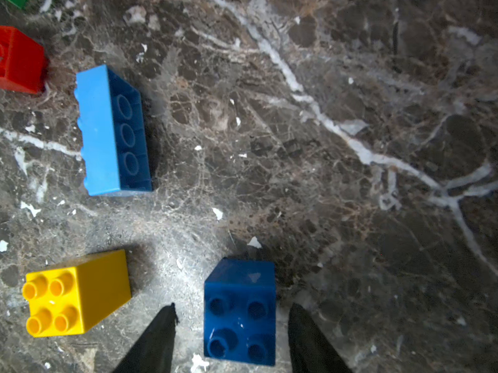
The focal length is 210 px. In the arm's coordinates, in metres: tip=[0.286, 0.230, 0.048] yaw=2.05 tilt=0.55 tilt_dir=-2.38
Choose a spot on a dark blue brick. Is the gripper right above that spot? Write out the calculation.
Dark blue brick: at (239, 311)
Going straight down, the gripper lands at: (229, 315)
Gap right in the picture ≈ 0.006 m
Gap up in the picture ≈ 0.005 m
Picture right, in the arm's axes = (cos(yaw), sin(yaw)) = (cos(2.05), sin(2.05)) = (-0.461, 0.887)
Picture up, in the arm's axes = (-sin(yaw), cos(yaw)) = (-0.887, -0.461)
Move = gap right × picture right + gap up × picture up = 0.006 × (-0.461, 0.887) + 0.005 × (-0.887, -0.461) = (-0.007, 0.003) m
New position = tip + move = (0.286, 0.230) + (-0.007, 0.003) = (0.279, 0.233) m
Distance to move = √((-0.007)² + 0.003²) = 0.008 m
Lined up (within 0.02 m)? 0.008 < 0.02, so yes
